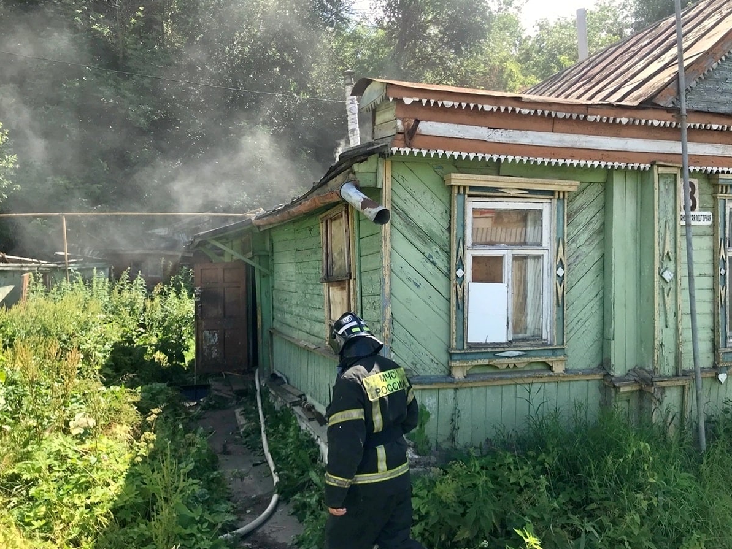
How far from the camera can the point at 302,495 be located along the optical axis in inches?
223

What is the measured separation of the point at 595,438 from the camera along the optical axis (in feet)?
16.7

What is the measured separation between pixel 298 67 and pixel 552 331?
26.0 metres

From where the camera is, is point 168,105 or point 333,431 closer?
point 333,431

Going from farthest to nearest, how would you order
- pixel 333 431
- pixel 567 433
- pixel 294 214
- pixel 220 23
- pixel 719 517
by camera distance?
pixel 220 23
pixel 294 214
pixel 567 433
pixel 719 517
pixel 333 431

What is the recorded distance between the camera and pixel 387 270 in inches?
197

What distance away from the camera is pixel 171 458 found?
593cm

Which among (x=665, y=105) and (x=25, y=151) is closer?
(x=665, y=105)

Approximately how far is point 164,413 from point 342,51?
25.8 meters

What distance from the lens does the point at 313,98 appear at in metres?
28.2

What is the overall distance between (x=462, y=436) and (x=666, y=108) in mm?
3763

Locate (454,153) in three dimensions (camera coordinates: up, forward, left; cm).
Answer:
(105, 491, -77)

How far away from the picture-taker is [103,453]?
5719 millimetres

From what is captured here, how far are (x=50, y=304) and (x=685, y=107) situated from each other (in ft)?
32.1

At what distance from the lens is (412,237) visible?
511 cm

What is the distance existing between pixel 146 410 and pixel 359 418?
5.27 meters

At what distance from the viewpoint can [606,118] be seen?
17.6 ft

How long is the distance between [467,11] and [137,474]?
98.3 feet

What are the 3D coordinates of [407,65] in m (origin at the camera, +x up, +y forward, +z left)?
(10.88, 29.45, -2.14)

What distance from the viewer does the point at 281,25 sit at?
28.1 m

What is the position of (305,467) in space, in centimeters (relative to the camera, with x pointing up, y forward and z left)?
(-212, 620, 66)

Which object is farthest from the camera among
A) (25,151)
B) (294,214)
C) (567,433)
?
(25,151)

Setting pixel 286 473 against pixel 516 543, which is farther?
pixel 286 473
